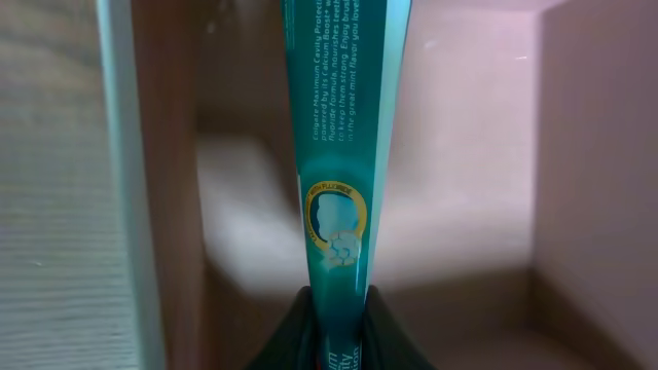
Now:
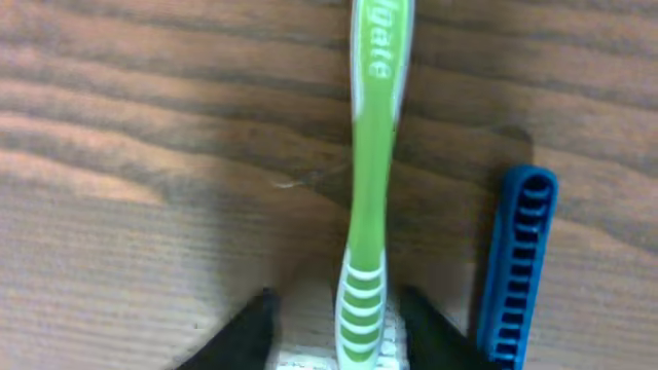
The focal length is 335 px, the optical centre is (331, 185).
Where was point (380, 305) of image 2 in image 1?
moved
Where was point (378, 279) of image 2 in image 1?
moved
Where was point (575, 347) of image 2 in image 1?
out of view
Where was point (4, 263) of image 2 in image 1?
out of view
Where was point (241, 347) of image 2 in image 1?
on the gripper
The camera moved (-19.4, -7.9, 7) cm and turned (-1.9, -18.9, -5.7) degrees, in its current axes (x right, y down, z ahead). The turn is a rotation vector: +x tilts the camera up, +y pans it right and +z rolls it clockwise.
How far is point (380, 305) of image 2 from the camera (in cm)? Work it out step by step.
In image 1: it moved, so can't triangulate
Estimated depth ≈ 8.4 cm
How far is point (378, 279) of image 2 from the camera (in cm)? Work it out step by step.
In image 1: it moved, so can't triangulate
Estimated depth ≈ 8.2 cm
